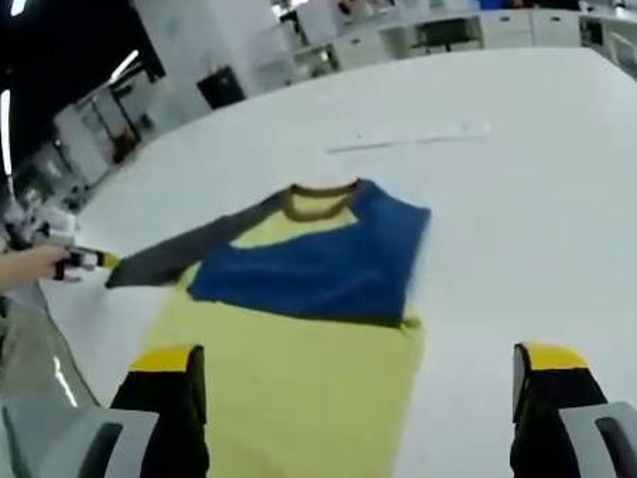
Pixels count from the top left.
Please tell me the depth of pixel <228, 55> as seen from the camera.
242.7 centimetres

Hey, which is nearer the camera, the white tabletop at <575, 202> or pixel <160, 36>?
the white tabletop at <575, 202>

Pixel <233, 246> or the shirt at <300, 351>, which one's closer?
the shirt at <300, 351>

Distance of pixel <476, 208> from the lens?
31.1 centimetres

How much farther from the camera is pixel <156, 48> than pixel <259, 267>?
220.1 centimetres

